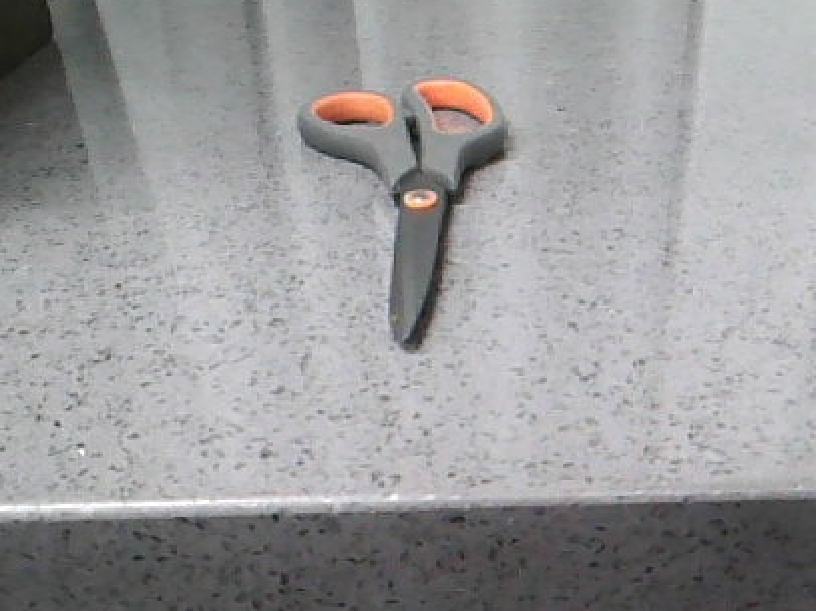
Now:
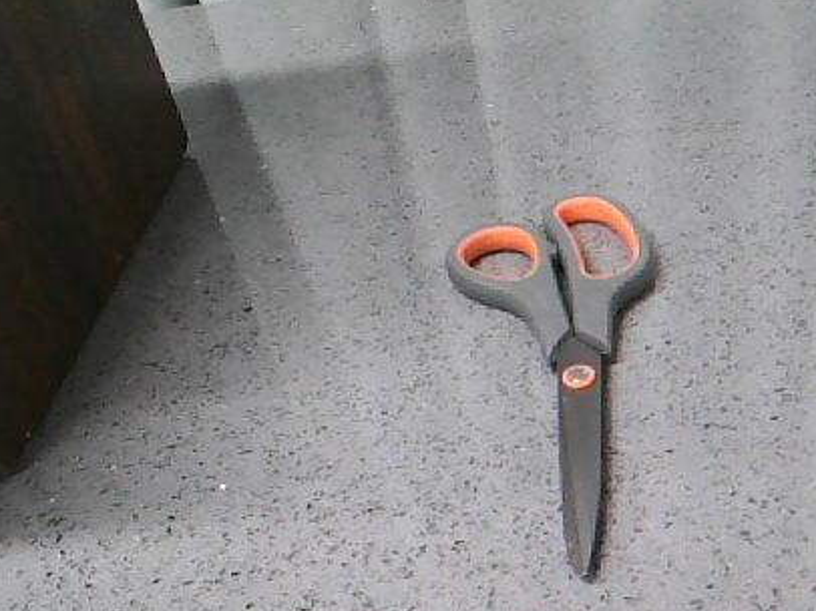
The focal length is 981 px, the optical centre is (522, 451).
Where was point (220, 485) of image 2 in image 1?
[21, 267]
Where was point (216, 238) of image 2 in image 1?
[59, 95]
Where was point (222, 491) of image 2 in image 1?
[23, 271]
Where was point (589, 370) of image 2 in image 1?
[432, 194]
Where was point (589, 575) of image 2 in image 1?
[411, 347]
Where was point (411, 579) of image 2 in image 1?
[220, 343]
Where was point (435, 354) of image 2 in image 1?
[275, 187]
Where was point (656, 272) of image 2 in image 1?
[509, 144]
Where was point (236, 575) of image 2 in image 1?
[24, 333]
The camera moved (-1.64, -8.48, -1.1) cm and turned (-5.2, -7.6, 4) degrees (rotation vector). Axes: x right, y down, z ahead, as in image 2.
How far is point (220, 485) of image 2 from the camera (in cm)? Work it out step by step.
Same point in image 1: (21, 267)
Lens distortion: small
Corrected for the turn = (21, 267) rotated by (5.2, 7.6, -4) degrees = (154, 216)
Parallax in y = 216 - 485 = -269 px
Pixels from centre = 216 - 451 = -235 px
Depth = (focal length × move down - pixels from centre × move ahead) / parallax = (981 × (-8.48) - (-235) × (-1.1)) / (-269) = (-8318.88 - 258.5) / (-269) = -8577.38 / (-269) = 31.9 cm
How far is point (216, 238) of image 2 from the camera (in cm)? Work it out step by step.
Same point in image 1: (59, 95)
Lens distortion: small
Corrected for the turn = (59, 95) rotated by (5.2, 7.6, -4) degrees = (171, 42)
Parallax in y = 42 - 238 = -196 px
Pixels from centre = 42 - 451 = -409 px
Depth = (focal length × move down - pixels from centre × move ahead) / parallax = (981 × (-8.48) - (-409) × (-1.1)) / (-196) = (-8318.88 - 449.9) / (-196) = -8768.78 / (-196) = 44.7 cm
